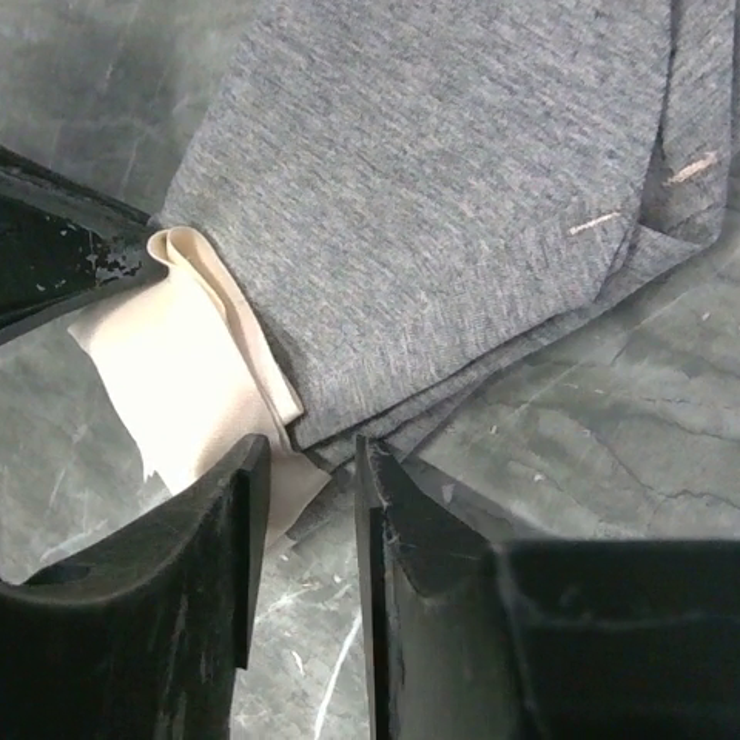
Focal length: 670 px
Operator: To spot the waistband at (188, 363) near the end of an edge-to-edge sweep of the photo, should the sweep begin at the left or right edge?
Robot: right
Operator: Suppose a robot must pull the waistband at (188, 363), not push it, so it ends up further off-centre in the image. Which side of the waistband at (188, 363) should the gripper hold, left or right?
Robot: left
